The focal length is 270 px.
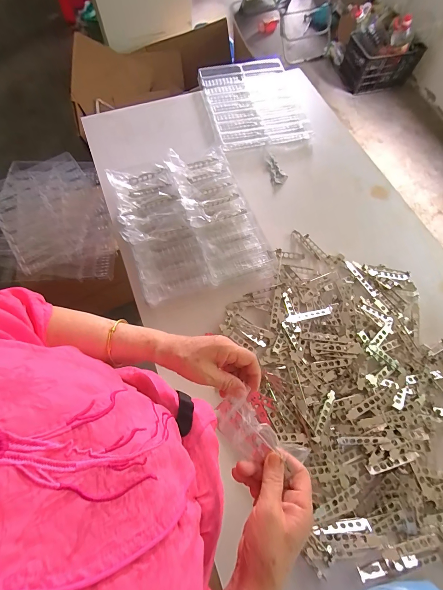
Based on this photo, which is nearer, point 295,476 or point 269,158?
point 295,476

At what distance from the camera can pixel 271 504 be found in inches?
12.01

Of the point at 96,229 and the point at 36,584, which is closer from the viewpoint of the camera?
the point at 36,584

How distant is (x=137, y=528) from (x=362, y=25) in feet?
9.074

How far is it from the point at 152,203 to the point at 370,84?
7.050 feet

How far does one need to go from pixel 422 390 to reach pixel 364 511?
0.301m

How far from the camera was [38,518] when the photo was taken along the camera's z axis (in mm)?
153

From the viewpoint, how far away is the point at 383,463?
0.593 m

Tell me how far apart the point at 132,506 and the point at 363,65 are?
8.878 feet

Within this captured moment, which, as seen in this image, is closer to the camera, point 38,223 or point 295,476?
point 295,476

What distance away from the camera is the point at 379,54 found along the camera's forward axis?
186.1 cm

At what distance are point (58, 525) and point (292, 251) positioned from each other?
0.784m

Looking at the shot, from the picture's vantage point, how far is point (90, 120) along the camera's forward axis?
97.8 cm

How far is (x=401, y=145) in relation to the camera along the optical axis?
189.4 cm

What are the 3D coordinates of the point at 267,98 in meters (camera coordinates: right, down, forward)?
(0.173, -0.736, 1.023)

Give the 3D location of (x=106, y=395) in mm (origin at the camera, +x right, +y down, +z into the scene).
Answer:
(-92, 80, 219)

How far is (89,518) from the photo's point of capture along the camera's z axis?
6.55 inches

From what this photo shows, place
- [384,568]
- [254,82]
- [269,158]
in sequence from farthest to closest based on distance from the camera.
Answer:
[254,82], [269,158], [384,568]

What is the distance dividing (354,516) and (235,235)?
686mm

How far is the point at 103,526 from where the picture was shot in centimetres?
16.8

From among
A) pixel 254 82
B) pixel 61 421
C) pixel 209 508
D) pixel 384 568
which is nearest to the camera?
pixel 61 421

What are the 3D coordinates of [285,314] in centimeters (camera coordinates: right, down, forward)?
(16.7, 5.0, 71.7)

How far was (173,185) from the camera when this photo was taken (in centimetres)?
78.5
